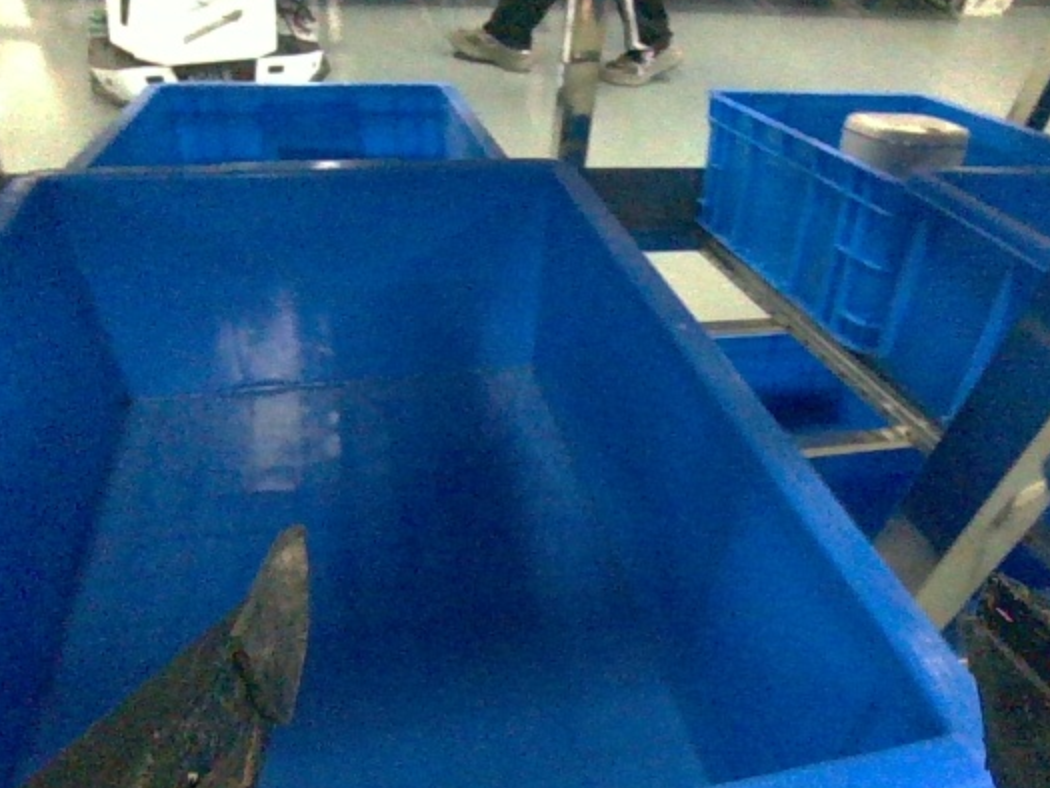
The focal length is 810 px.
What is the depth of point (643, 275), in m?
0.443
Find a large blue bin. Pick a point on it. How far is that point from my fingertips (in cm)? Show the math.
Where the fingertips would meet: at (630, 617), depth: about 10.0 cm
Large blue bin: at (179, 123), depth: about 86.7 cm
Forward = object depth - fingertip depth = 86.7 - 10.0 = 76.7 cm
Right of the fingertips: about -41.6 cm
Down from the fingertips: about -35.7 cm
Straight-line distance = sqrt(forward^2 + right^2 + down^2) = sqrt(76.7^2 + (-41.6)^2 + (-35.7)^2) = 94.3 cm
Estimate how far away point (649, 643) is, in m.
0.451
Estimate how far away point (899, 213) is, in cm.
67.8
